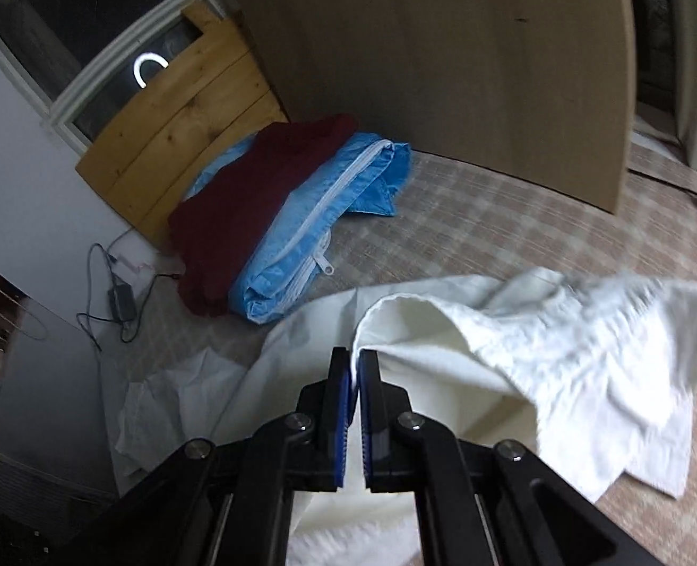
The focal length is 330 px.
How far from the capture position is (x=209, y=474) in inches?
2.34

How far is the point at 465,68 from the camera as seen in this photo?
23.0 cm

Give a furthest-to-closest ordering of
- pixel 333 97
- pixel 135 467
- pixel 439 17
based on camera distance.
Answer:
pixel 333 97, pixel 135 467, pixel 439 17

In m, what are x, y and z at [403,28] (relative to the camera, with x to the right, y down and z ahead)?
(0.052, -0.241, 0.237)

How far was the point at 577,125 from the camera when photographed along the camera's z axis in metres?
0.188

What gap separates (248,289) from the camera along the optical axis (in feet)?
1.002

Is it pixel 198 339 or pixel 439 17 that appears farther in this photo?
pixel 198 339

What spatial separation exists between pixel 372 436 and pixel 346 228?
0.294m

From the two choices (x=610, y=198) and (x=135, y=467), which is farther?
(x=135, y=467)

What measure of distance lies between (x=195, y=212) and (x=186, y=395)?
0.239m

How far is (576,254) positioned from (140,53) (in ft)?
2.375

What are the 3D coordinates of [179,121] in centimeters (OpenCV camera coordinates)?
(-30.3, -28.6, 47.3)

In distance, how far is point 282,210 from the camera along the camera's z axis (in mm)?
318

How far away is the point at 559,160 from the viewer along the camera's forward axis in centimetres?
22.7

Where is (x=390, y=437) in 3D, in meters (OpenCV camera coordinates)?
(0.011, 0.040, 0.076)

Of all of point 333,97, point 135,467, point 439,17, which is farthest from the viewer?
point 333,97

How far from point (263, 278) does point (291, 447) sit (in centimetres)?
24.5

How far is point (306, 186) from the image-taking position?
1.053ft

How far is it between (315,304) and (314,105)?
0.367 metres

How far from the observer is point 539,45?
160 millimetres

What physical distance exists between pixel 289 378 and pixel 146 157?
19.47 inches

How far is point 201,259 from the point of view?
33.6cm

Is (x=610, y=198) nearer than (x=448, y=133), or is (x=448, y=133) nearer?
(x=610, y=198)
